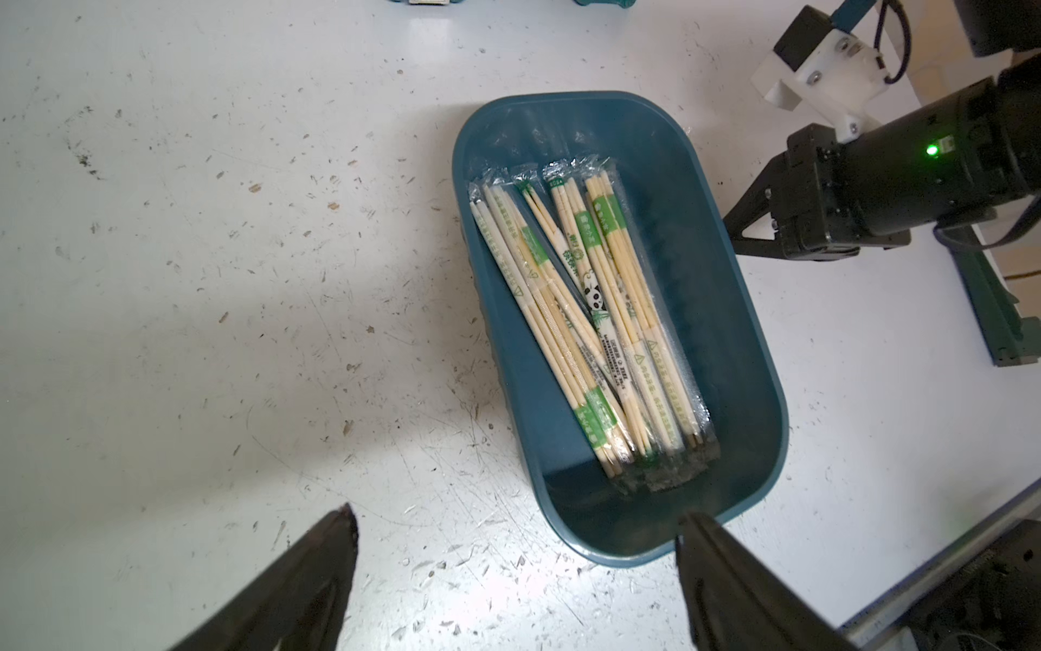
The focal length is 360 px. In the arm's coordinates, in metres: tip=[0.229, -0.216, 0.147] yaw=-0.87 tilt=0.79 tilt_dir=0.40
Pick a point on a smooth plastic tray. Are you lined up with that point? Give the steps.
Smooth plastic tray: at (619, 530)
Going straight down, the gripper lands at: (455, 475)
Offset right in the picture: about 0.086 m
Offset up in the picture: about -0.025 m
Picture right, in the arm's axes = (cos(yaw), sin(yaw)) = (cos(-0.87), sin(-0.87)) = (0.645, -0.764)
Picture up, in the arm's axes = (-sin(yaw), cos(yaw)) = (0.764, 0.645)
Move = offset right * picture right + offset up * picture up = 0.086 * (0.645, -0.764) + (-0.025) * (0.764, 0.645) = (0.036, -0.082) m
New position = tip + move = (0.229, -0.216) + (0.036, -0.082) = (0.265, -0.298) m
Distance to move = sqrt(0.036^2 + (-0.082)^2) = 0.090 m
Lined up (within 0.02 m)? 0.090 >= 0.02, so no
